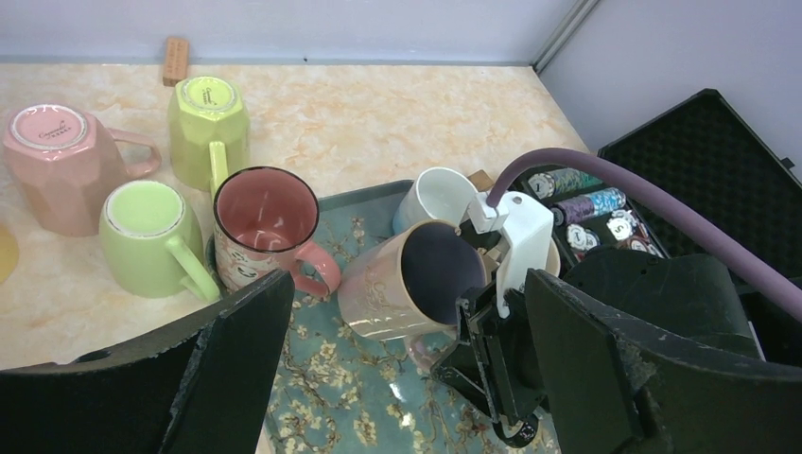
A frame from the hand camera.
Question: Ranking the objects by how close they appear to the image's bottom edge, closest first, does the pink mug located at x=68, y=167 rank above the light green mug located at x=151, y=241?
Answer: No

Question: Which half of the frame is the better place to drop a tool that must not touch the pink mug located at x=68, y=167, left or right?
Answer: Right

